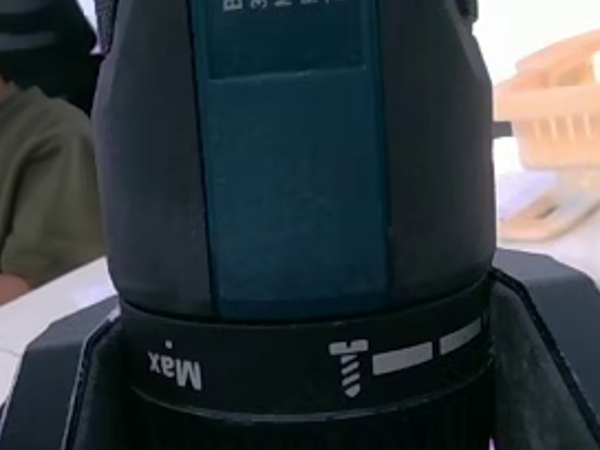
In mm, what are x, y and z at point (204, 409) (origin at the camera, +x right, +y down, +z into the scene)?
(-9, 16, 75)

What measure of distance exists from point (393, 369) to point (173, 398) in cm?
2.0

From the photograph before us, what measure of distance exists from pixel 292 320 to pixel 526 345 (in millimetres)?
20

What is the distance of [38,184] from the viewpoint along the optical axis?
935 mm

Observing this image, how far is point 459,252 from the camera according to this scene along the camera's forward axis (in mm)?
76

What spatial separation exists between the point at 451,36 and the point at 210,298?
29 mm

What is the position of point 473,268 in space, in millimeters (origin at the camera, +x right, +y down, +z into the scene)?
(15, 4, 78)

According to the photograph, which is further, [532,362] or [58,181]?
[58,181]

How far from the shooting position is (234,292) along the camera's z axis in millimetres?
72

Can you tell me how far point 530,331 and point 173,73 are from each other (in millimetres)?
37

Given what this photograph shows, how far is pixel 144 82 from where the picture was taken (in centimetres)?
7.1

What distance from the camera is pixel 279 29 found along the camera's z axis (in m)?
0.068

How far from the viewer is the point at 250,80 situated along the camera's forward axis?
0.225 ft

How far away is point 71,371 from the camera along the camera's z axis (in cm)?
7.5

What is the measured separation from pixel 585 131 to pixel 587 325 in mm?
470

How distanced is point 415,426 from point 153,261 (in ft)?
0.090

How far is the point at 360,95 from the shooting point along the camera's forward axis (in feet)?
0.225

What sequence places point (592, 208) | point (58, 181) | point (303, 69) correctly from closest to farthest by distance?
point (303, 69), point (592, 208), point (58, 181)

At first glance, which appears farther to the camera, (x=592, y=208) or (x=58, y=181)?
(x=58, y=181)

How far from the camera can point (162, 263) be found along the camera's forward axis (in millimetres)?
74

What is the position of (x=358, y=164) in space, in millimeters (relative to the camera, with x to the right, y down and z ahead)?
(5, -5, 70)

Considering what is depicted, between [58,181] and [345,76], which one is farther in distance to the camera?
[58,181]

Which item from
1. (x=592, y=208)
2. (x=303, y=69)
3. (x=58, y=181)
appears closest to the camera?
(x=303, y=69)
